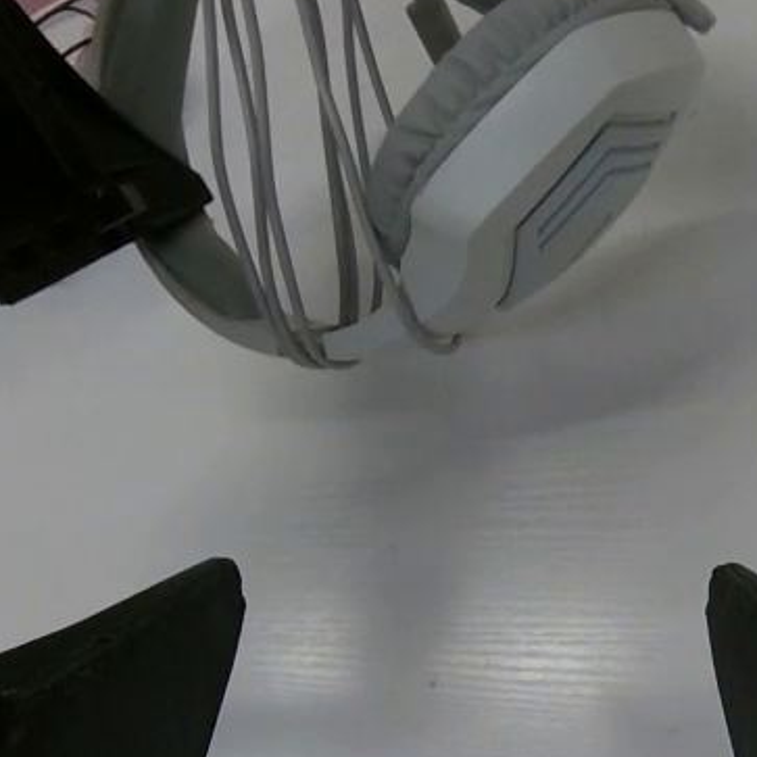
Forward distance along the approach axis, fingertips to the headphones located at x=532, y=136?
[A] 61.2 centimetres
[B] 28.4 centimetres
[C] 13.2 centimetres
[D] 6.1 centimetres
[C] 13.2 centimetres
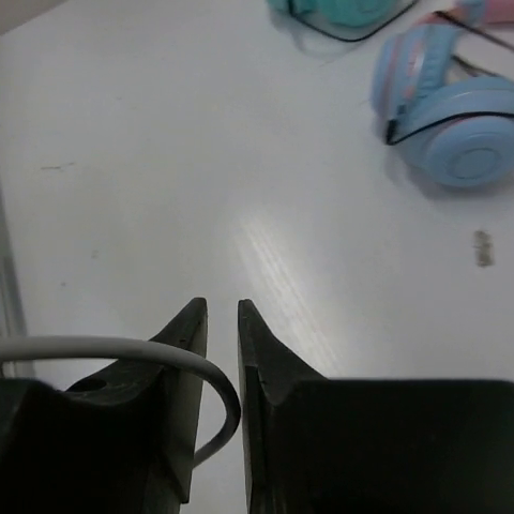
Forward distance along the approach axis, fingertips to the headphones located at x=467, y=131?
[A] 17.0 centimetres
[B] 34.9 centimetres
[A] 17.0 centimetres
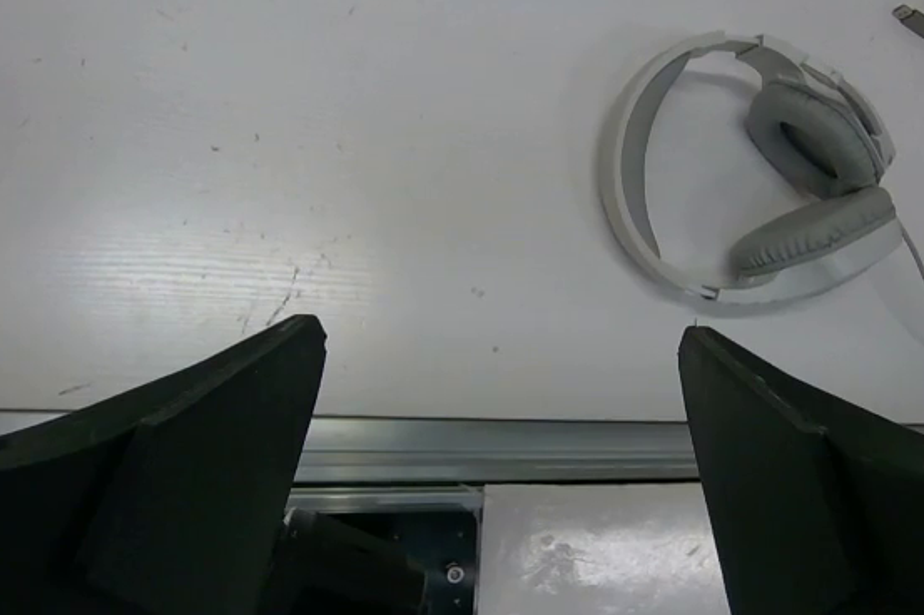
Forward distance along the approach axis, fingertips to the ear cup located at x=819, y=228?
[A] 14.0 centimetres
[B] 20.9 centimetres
[B] 20.9 centimetres
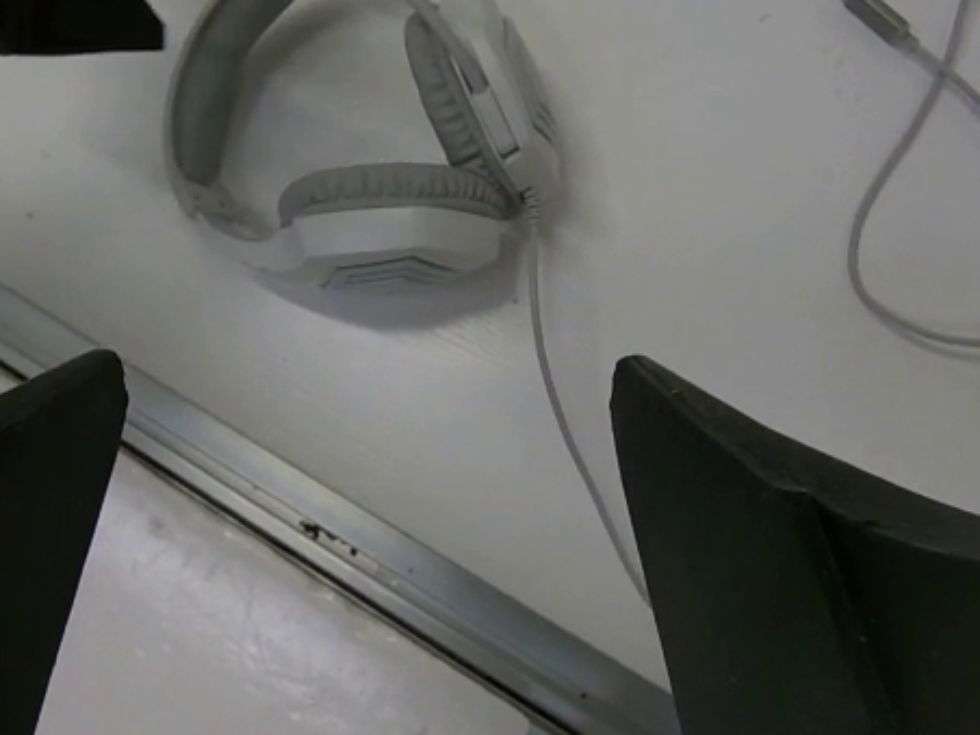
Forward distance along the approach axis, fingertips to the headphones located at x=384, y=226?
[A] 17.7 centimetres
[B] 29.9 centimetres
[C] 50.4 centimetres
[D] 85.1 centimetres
[A] 17.7 centimetres
